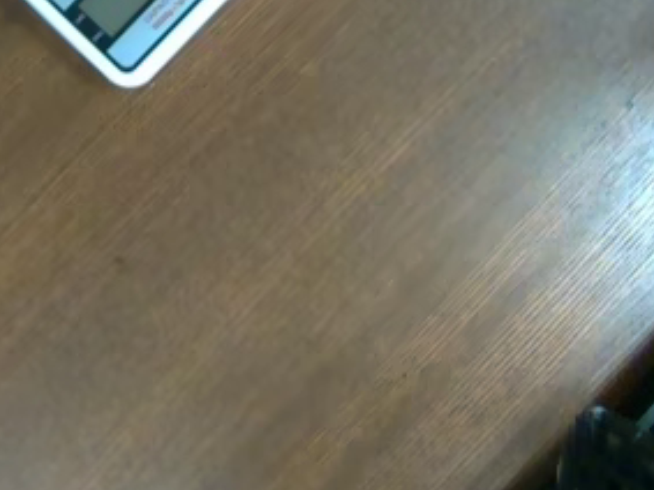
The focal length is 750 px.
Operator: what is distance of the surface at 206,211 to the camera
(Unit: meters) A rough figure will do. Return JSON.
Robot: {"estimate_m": 0.34}
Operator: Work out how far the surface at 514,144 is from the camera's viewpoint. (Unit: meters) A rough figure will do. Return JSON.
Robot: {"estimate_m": 0.36}
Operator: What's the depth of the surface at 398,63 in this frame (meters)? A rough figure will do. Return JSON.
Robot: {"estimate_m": 0.35}
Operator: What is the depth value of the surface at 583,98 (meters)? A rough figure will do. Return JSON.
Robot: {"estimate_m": 0.36}
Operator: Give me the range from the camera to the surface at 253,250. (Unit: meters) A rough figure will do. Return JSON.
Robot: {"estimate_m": 0.34}
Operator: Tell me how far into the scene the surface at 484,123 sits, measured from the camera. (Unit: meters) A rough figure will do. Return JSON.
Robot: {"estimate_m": 0.36}
